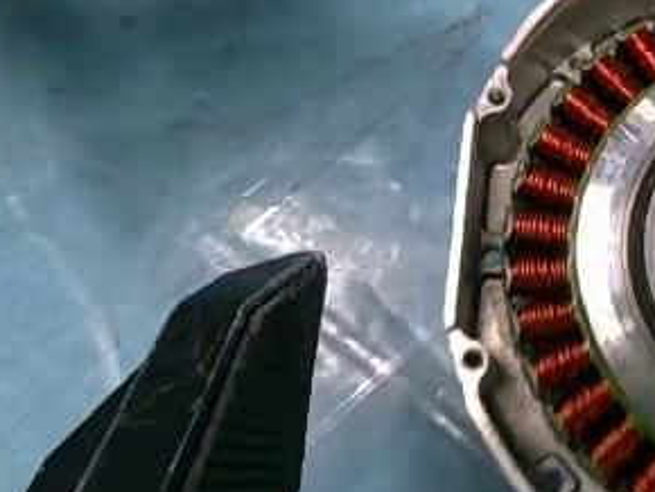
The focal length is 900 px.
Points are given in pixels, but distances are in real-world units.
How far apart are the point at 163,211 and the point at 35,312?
2.6 centimetres

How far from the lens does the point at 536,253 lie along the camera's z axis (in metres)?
0.12

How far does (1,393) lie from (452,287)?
0.255 ft

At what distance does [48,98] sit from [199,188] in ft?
0.11

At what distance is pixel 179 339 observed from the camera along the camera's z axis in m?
0.08

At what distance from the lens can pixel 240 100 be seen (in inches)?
6.34

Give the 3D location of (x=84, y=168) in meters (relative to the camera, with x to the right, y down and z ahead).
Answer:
(-0.041, -0.014, 0.163)

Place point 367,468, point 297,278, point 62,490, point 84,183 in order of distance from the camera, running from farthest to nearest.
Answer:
point 84,183, point 367,468, point 297,278, point 62,490

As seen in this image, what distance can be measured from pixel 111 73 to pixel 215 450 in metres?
0.11

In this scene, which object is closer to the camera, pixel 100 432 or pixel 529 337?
pixel 100 432

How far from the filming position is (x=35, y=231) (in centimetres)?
16.2

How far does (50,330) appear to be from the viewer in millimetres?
157

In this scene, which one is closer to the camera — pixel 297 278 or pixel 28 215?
pixel 297 278

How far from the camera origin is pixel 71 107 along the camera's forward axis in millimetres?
167

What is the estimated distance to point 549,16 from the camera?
12.4cm

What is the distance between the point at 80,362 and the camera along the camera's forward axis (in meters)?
0.15

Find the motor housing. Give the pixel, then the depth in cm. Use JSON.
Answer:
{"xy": [597, 143], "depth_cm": 11.8}

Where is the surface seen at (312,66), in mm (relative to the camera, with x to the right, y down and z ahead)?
(-2, -32, 160)
